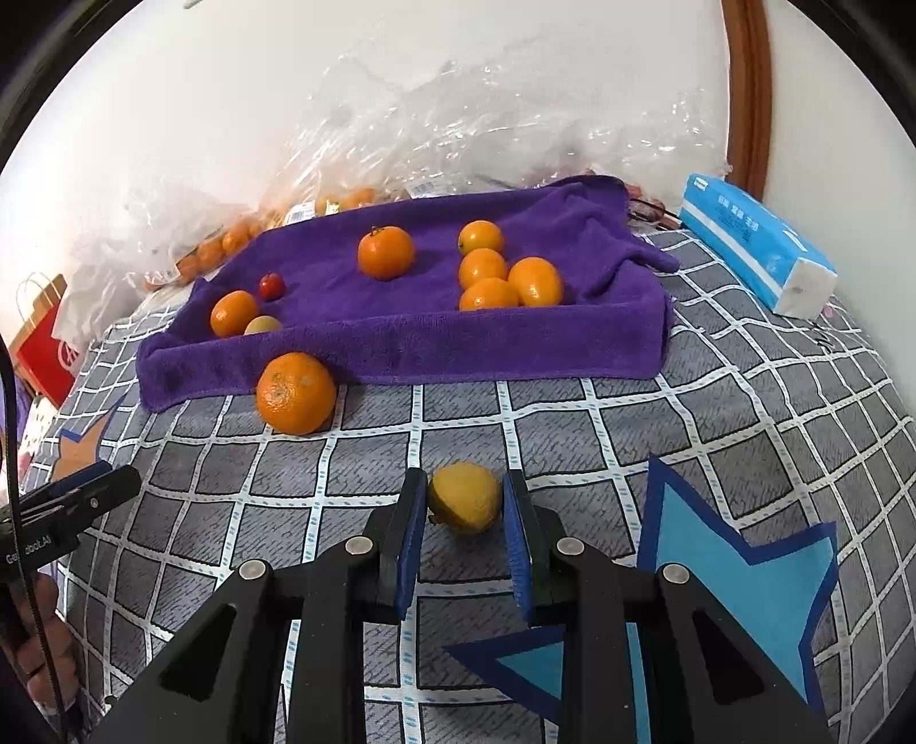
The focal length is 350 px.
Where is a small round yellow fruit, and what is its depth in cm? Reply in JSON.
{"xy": [465, 497], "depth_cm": 10.9}
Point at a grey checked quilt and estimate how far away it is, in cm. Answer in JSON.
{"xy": [744, 412], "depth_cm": 13.3}
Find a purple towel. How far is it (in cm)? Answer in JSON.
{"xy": [400, 338], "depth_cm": 16.4}
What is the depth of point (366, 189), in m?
0.37
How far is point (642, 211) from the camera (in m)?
0.31
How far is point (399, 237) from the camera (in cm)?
23.8
